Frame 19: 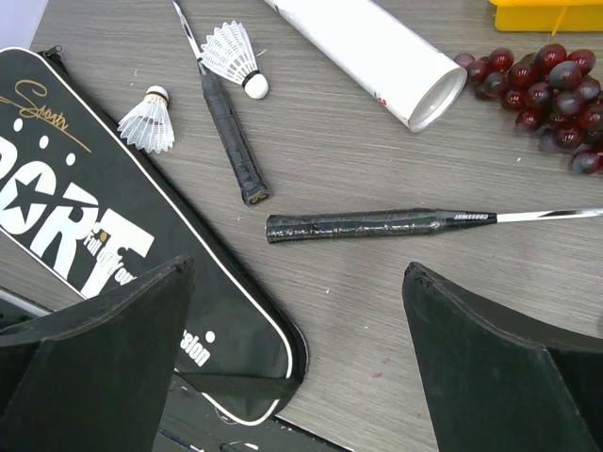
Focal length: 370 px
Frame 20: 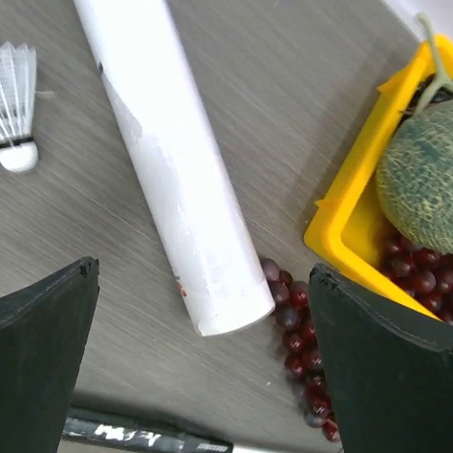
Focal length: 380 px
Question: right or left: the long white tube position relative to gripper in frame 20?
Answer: Left.

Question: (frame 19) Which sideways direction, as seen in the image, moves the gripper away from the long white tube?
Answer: Left.

